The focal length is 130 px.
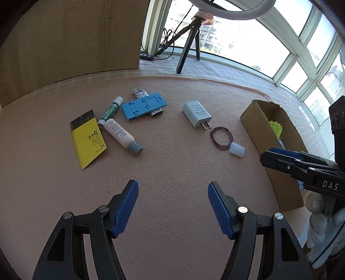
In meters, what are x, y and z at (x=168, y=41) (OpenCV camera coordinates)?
(-0.013, -0.321, 0.348)

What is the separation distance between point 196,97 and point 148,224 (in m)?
0.274

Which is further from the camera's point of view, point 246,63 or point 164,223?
point 246,63

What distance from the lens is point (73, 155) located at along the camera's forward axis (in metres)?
0.162

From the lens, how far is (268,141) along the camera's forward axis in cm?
22.2

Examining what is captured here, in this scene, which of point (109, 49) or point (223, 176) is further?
point (109, 49)

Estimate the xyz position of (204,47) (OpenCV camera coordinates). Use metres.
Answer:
(0.139, -0.413, 0.470)

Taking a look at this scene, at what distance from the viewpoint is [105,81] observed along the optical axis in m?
0.266

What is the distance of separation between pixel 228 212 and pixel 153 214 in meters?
0.110

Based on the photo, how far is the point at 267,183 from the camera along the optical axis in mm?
215

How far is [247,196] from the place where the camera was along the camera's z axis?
0.625 feet

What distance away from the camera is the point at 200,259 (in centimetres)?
12.2

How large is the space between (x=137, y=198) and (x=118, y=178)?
37 millimetres

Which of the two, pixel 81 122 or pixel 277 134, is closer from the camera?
pixel 81 122

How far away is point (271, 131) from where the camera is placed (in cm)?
21.2

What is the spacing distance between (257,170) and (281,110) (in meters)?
0.237

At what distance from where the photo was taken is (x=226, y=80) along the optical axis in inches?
16.32
